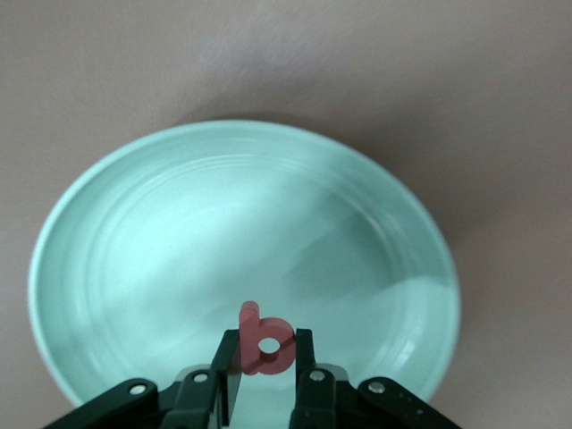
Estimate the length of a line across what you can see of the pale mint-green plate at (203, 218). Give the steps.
Physical size ≈ 17.9 cm
Edges: (31, 264), (450, 257)
Size in pixels = √((450 - 31)² + (264 - 257)²) = 419 px
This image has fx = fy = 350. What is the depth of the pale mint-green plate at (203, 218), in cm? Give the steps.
Depth = focal length × physical size / size in pixels = 350 × 17.9 / 419 = 15.0 cm
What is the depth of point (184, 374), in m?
0.128
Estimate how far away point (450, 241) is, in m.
0.174
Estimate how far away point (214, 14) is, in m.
0.140
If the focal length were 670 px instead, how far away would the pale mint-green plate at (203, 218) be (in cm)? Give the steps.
Depth = focal length × physical size / size in pixels = 670 × 17.9 / 419 = 28.6 cm
